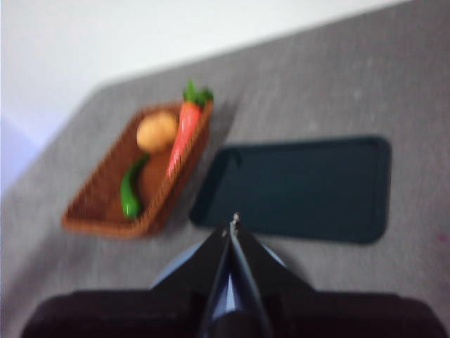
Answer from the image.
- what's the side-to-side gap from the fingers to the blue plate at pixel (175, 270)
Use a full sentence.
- I need to move sideways to line up with the blue plate at pixel (175, 270), and the move is 0.6 in left.
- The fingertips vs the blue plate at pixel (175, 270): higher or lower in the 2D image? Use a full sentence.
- The fingertips are higher in the 2D image.
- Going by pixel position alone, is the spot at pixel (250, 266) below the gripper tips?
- Yes.
